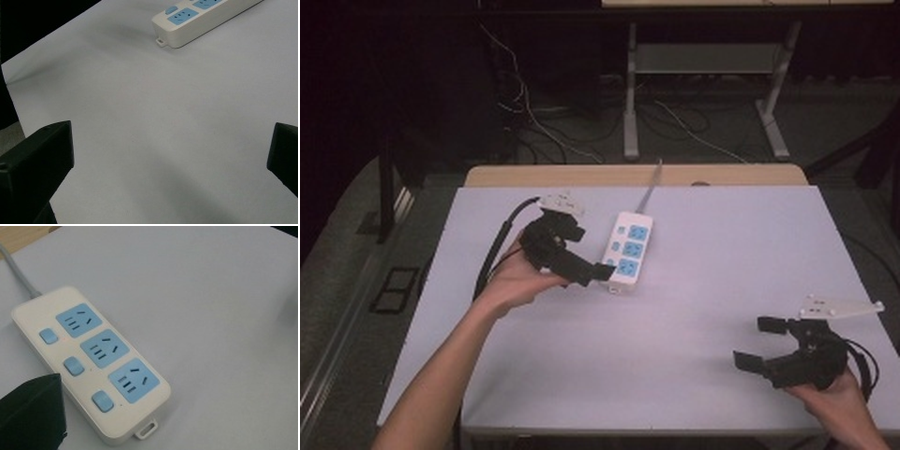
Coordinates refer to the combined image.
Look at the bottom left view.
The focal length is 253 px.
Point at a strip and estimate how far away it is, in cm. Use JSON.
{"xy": [90, 362], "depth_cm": 22.3}
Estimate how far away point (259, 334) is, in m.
0.313
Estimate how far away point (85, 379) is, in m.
0.214
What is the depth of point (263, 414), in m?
0.256
